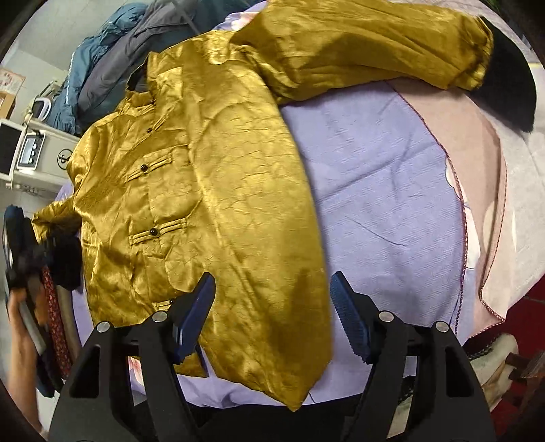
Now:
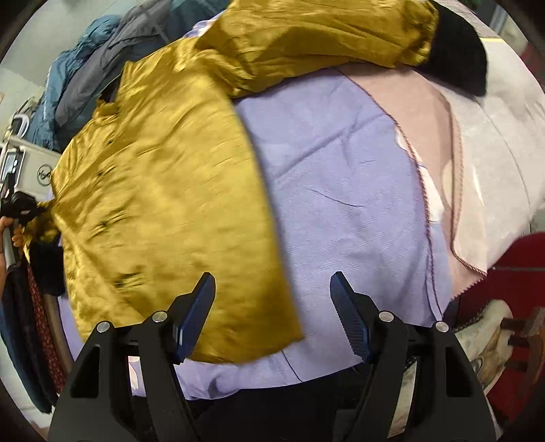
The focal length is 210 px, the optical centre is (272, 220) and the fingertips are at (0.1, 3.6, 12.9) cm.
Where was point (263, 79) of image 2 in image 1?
[308, 88]
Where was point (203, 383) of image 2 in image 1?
[217, 395]
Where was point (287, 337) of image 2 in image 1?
[316, 361]
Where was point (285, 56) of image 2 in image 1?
[335, 64]
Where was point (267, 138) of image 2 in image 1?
[312, 156]
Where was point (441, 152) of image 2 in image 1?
[486, 192]
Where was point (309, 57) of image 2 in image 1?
[360, 68]
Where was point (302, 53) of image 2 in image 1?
[354, 63]
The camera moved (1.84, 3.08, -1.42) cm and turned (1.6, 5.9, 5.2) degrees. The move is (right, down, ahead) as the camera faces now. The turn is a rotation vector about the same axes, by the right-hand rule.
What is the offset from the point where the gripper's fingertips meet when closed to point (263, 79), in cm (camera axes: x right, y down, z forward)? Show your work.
Match in image 1: (308, 88)
Lens distortion: too large to triangulate
Estimated depth ≈ 22.6 cm
Right of the camera ≈ -1.1 cm
Down from the camera ≈ -18.4 cm
From the fingertips = (right, down, depth) - fingertips = (-1.1, -18.4, 22.6) - (0.1, 3.6, 12.9) = (-1.2, -22.0, 9.7) cm
Is that point where the fingertips would close? no
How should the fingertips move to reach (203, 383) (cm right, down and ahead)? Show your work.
Match in image 1: (217, 395)
Lens distortion: too large to triangulate
Estimated depth ≈ 20.7 cm
Right of the camera ≈ -9.3 cm
Down from the camera ≈ 21.9 cm
From the fingertips = (right, down, depth) - fingertips = (-9.3, 21.9, 20.7) - (0.1, 3.6, 12.9) = (-9.4, 18.3, 7.8) cm
Is that point where the fingertips would close? no
